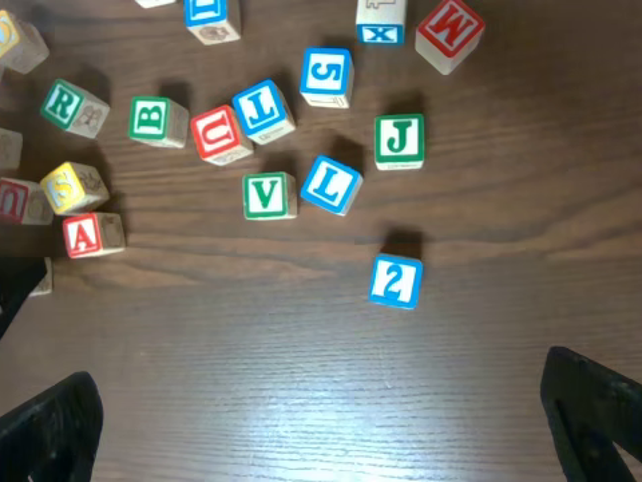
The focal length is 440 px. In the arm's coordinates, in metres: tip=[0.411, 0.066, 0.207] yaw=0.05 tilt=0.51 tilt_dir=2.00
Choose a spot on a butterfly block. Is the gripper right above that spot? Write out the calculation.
Butterfly block: pixel (396, 273)
Spot straight below the gripper: (371, 300)
Error right in the picture: about 0.018 m
Error up in the picture: about 0.021 m
Picture right, in the arm's axes = (cos(yaw), sin(yaw)) = (cos(0.05), sin(0.05)) = (0.999, 0.050)
Picture up, in the arm's axes = (-sin(yaw), cos(yaw)) = (-0.050, 0.999)
Move = error right * picture right + error up * picture up = 0.018 * (0.999, 0.050) + 0.021 * (-0.050, 0.999) = (0.017, 0.022) m
Goal = tip + move = (0.411, 0.066) + (0.017, 0.022) = (0.428, 0.088) m
Distance to move = sqrt(0.017^2 + 0.022^2) = 0.028 m
Lined up (within 0.02 m)? 0.028 >= 0.02, so no
